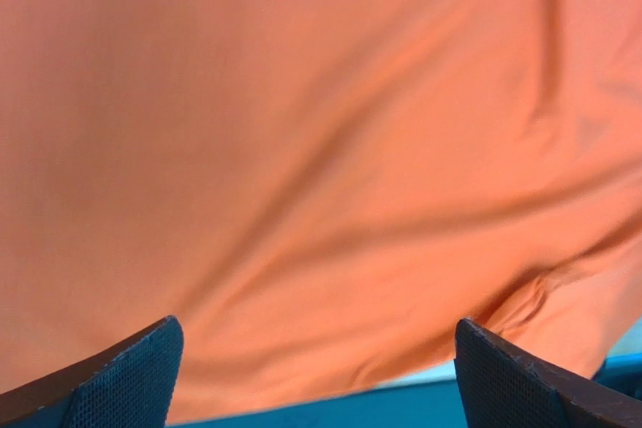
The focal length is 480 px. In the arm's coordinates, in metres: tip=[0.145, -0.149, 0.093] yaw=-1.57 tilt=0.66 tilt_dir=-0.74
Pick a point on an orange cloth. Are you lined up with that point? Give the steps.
Orange cloth: at (327, 176)
Going straight down, the gripper lands at: (229, 238)
Error right in the picture ≈ 0.052 m
Error up in the picture ≈ 0.025 m
Picture right, in the arm's axes = (cos(yaw), sin(yaw)) = (cos(-1.57), sin(-1.57)) = (0.001, -1.000)
Picture up, in the arm's axes = (-sin(yaw), cos(yaw)) = (1.000, 0.001)
Move = error right × picture right + error up × picture up = 0.052 × (0.001, -1.000) + 0.025 × (1.000, 0.001) = (0.025, -0.052) m
Target = tip + move = (0.145, -0.149) + (0.025, -0.052) = (0.170, -0.201) m
Distance to move = √(0.025² + (-0.052)²) = 0.058 m
Lined up (within 0.02 m)? 0.058 ≥ 0.02, so no
